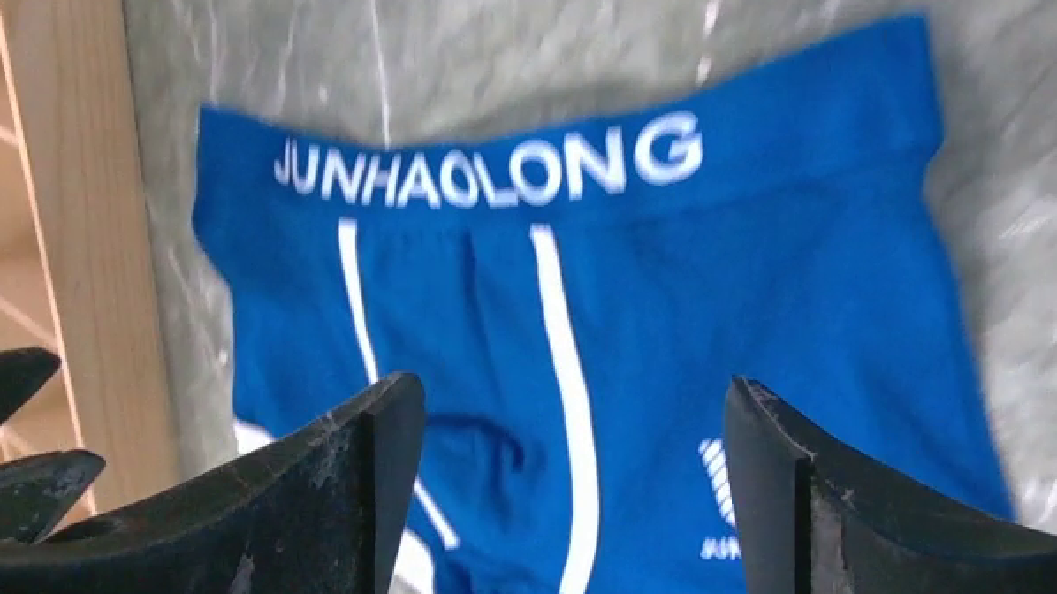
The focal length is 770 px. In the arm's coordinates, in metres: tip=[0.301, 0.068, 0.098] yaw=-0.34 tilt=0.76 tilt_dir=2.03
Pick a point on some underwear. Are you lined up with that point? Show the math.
Underwear: at (759, 299)
Where the gripper would land, going straight down: (744, 278)
Gap right in the picture ≈ 0.003 m
Gap up in the picture ≈ -0.006 m
Picture right, in the arm's axes = (cos(yaw), sin(yaw)) = (cos(-0.34), sin(-0.34)) = (0.943, -0.333)
Picture up, in the arm's axes = (-sin(yaw), cos(yaw)) = (0.333, 0.943)
Move = gap right × picture right + gap up × picture up = 0.003 × (0.943, -0.333) + (-0.006) × (0.333, 0.943) = (0.001, -0.007) m
Target = tip + move = (0.301, 0.068) + (0.001, -0.007) = (0.302, 0.061) m
Distance to move = √(0.001² + (-0.007)²) = 0.007 m
Lined up (within 0.02 m)? 0.007 < 0.02, so yes
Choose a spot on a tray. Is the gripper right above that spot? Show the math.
Tray: at (52, 138)
Where the gripper would land, going straight down: (744, 278)
Gap right in the picture ≈ -0.325 m
Gap up in the picture ≈ 0.013 m
Picture right, in the arm's axes = (cos(yaw), sin(yaw)) = (cos(-0.34), sin(-0.34)) = (0.943, -0.333)
Picture up, in the arm's axes = (-sin(yaw), cos(yaw)) = (0.333, 0.943)
Move = gap right × picture right + gap up × picture up = -0.325 × (0.943, -0.333) + 0.013 × (0.333, 0.943) = (-0.302, 0.120) m
Target = tip + move = (0.301, 0.068) + (-0.302, 0.120) = (-0.001, 0.188) m
Distance to move = √((-0.302)² + 0.120²) = 0.325 m
Lined up (within 0.02 m)? 0.325 ≥ 0.02, so no
